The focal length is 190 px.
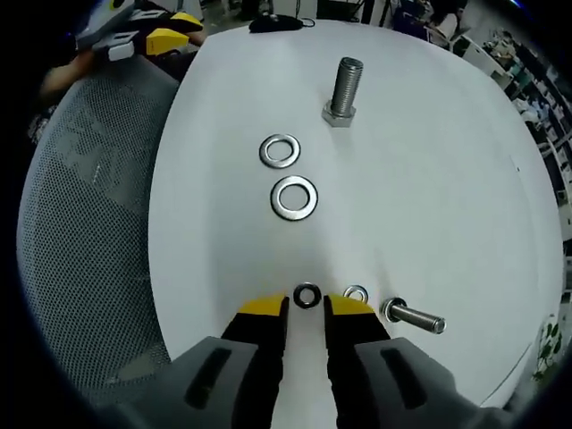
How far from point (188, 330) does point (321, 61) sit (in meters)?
0.35

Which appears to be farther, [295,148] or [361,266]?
[295,148]

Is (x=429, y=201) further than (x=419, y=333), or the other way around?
(x=429, y=201)

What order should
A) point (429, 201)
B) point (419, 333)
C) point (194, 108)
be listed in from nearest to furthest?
point (419, 333), point (429, 201), point (194, 108)

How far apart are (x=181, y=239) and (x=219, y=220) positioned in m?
0.04

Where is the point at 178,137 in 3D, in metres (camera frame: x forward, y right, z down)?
(0.168, -0.133, -0.085)

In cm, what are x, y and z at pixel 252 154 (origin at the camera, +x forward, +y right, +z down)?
(15.6, -3.9, -5.2)

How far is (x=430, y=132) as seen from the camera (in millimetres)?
166

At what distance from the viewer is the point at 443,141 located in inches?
6.44

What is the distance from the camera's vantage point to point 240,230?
0.452 ft

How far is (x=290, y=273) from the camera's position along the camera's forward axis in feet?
0.42

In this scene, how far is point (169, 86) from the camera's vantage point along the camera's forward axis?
0.19 metres

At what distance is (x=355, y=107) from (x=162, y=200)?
21.8 cm

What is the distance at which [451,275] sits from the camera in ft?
0.40

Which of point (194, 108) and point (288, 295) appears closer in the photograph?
point (288, 295)

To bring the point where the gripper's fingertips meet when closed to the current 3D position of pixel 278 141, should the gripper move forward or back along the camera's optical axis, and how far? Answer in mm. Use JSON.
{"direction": "forward", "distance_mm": 31}

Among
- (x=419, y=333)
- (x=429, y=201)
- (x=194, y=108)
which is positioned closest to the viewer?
(x=419, y=333)

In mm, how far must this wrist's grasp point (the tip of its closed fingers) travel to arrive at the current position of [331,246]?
35

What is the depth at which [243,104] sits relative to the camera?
0.580ft

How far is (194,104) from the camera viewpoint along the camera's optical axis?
183 mm

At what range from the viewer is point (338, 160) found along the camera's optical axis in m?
0.15

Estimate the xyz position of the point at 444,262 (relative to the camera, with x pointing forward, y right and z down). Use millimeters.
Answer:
(126, 131, 43)

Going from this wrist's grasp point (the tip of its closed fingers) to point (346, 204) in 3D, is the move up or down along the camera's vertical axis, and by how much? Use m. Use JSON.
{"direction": "up", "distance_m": 0.063}

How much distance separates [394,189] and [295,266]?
0.340 feet

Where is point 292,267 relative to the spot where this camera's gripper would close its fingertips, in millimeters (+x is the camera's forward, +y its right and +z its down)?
(2, -15, -17)

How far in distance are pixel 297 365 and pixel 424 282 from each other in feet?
0.39
